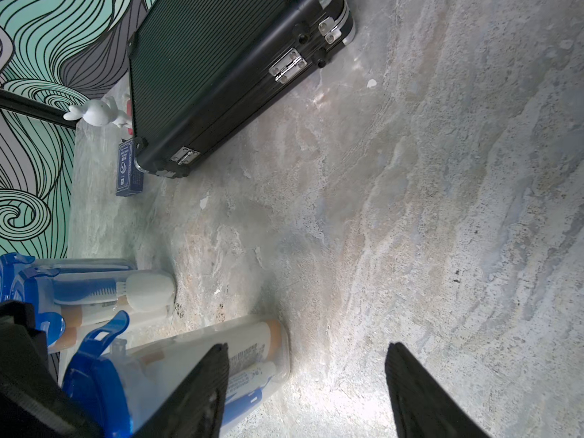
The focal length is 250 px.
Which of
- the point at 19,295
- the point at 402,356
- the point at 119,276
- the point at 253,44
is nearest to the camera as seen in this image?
the point at 402,356

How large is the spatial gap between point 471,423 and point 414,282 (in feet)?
0.451

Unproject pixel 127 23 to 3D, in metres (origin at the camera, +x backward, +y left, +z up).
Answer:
(-0.449, 0.293, 0.326)

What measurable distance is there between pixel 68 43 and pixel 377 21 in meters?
0.585

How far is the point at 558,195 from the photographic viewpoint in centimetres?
14.7

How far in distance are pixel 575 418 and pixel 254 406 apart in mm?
207

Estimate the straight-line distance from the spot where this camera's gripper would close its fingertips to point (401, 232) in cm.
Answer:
13.7

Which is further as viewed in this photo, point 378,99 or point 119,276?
point 119,276

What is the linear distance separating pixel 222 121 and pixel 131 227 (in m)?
0.290

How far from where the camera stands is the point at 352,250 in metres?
0.218

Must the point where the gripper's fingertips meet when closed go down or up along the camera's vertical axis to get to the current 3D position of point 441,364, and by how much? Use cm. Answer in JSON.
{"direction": "down", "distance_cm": 4.8}

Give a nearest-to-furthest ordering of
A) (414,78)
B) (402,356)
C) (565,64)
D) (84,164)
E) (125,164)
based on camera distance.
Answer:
(402,356)
(565,64)
(414,78)
(125,164)
(84,164)

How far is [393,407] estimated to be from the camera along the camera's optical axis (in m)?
0.091

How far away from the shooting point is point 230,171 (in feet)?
1.042

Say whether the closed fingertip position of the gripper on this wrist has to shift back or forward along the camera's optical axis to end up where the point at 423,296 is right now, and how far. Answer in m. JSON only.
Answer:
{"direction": "forward", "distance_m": 0.088}

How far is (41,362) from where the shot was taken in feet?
0.432

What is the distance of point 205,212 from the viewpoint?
33.7 cm

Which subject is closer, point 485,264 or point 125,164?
point 485,264

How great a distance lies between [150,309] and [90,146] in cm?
49.2

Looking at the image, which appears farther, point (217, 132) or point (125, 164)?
point (125, 164)

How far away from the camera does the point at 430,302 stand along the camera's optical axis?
0.181m

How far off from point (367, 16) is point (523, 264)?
0.765ft

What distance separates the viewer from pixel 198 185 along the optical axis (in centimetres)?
35.4

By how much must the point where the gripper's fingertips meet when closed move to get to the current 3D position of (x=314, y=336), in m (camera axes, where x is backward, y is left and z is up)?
(-0.136, -0.017, -0.053)

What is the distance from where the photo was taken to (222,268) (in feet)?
1.011

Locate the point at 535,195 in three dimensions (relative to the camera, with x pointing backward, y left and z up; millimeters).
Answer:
(-153, -158, 14)

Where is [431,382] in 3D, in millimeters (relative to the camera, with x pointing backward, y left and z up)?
(-73, -42, -46)
